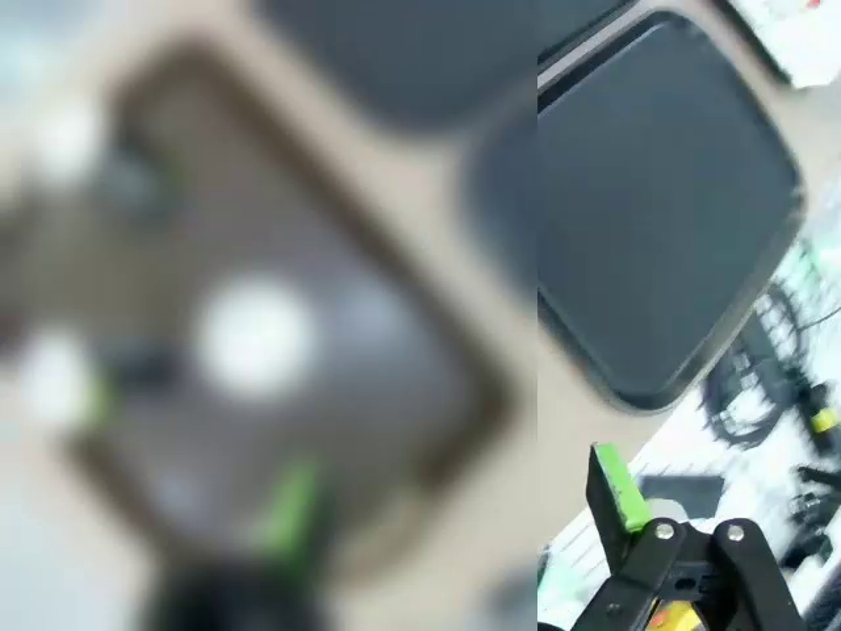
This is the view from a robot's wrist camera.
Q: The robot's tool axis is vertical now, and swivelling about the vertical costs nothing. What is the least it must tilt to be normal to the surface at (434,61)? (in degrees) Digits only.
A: 2
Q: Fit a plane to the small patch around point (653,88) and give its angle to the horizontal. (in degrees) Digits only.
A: 3
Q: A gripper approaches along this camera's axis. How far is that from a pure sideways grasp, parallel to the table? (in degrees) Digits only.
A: 82
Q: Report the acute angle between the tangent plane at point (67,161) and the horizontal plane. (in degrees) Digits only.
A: 5
